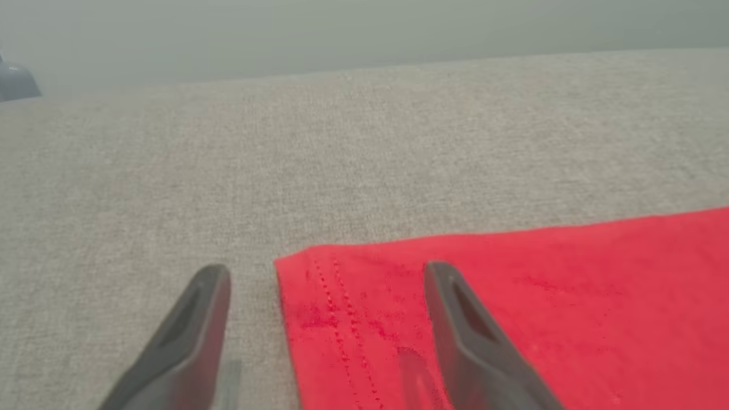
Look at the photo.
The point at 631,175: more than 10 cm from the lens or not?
yes
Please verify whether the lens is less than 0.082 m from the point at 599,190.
no
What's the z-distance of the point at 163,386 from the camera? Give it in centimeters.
approximately 7.3 cm
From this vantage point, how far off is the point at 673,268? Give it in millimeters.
approximately 148 mm
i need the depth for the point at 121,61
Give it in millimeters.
approximately 491 mm
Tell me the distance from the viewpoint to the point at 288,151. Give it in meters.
approximately 0.206 m
